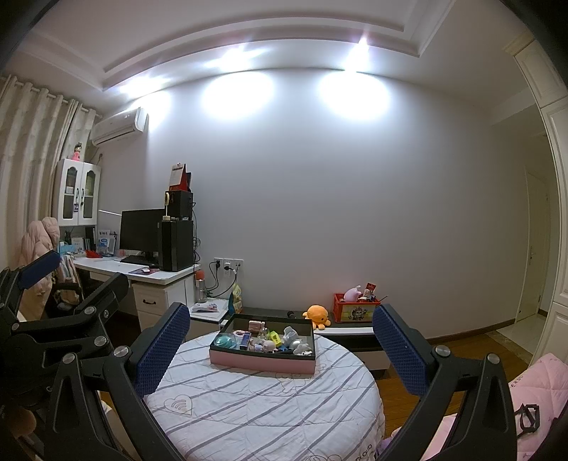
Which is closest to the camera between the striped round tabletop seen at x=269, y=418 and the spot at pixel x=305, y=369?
The striped round tabletop seen at x=269, y=418
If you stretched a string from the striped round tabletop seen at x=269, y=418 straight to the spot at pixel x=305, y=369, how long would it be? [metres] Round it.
0.2 m
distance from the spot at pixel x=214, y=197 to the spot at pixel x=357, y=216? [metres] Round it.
1.1 m
